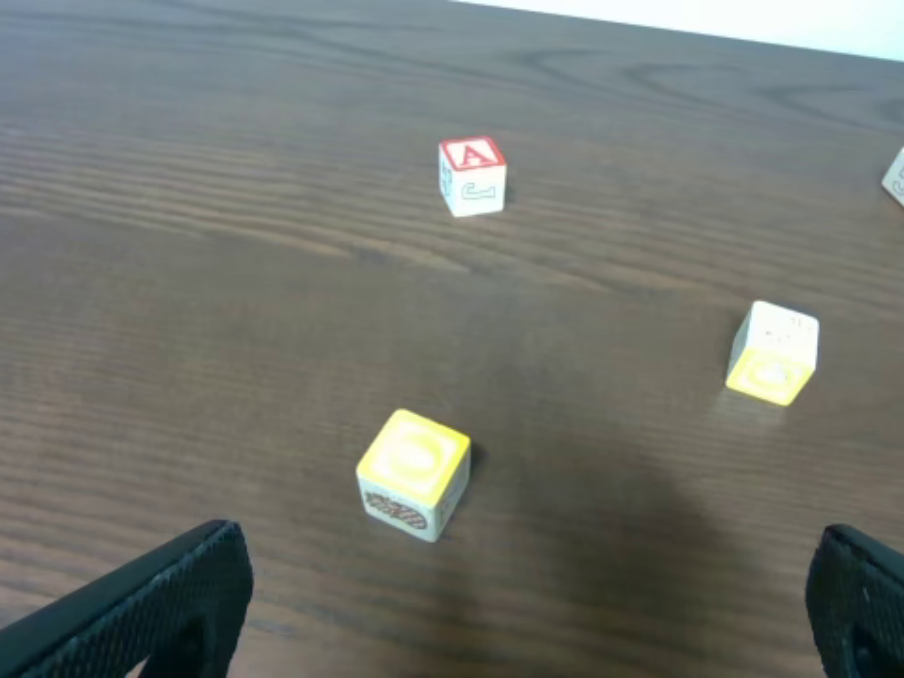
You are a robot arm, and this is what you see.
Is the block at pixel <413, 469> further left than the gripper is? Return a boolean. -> True
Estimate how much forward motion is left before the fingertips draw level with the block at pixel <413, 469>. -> 9.4 centimeters forward.
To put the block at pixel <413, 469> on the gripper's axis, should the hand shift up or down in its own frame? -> Down.
